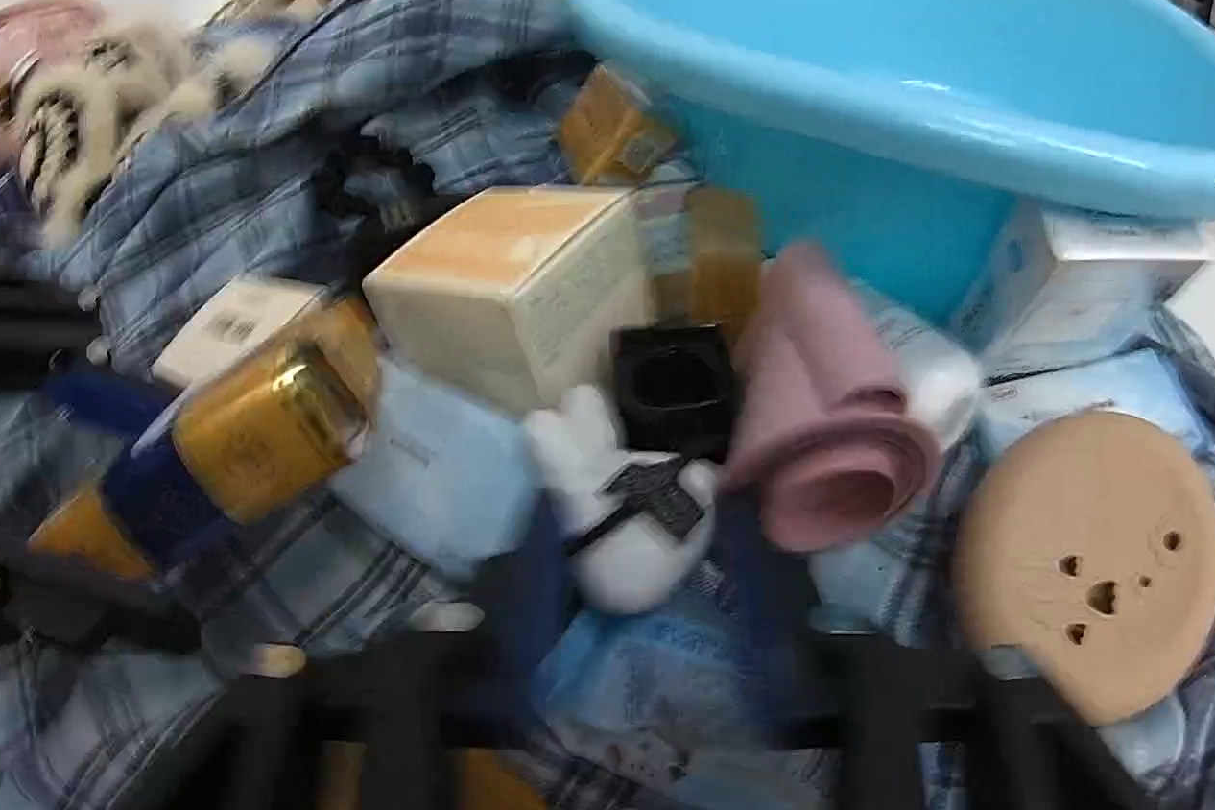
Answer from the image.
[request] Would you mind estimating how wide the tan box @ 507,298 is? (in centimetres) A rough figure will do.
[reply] Maybe 7cm.
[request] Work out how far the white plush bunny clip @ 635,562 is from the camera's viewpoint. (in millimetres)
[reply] It's 112mm away.
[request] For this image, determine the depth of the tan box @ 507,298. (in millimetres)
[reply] It's roughly 131mm from the lens.
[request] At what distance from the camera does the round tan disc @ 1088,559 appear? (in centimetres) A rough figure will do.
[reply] Maybe 10cm.
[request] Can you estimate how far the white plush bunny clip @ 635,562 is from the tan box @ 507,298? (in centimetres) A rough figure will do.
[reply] Just about 6cm.
